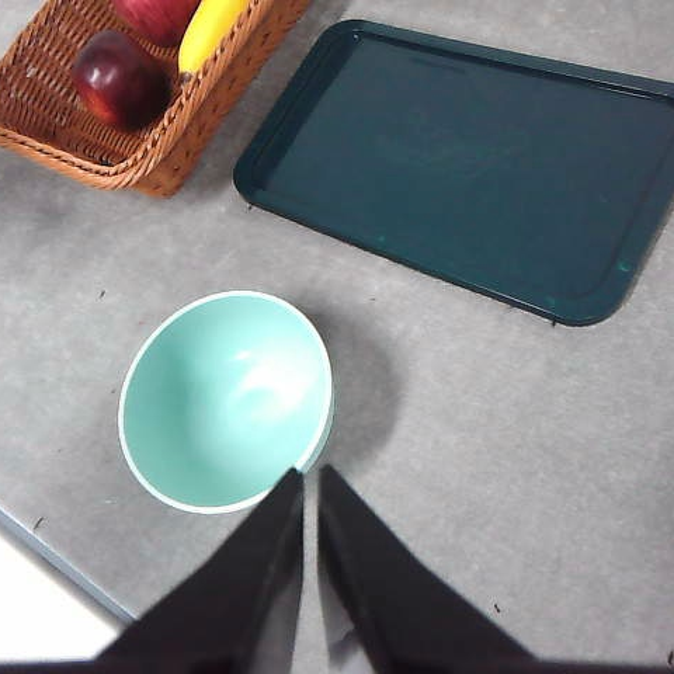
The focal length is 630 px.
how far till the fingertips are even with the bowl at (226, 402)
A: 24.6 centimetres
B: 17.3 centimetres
A
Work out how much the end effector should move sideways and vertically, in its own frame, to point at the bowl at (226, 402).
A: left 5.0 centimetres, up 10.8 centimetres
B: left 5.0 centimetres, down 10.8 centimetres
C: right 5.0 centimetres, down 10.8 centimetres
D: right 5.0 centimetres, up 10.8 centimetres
B
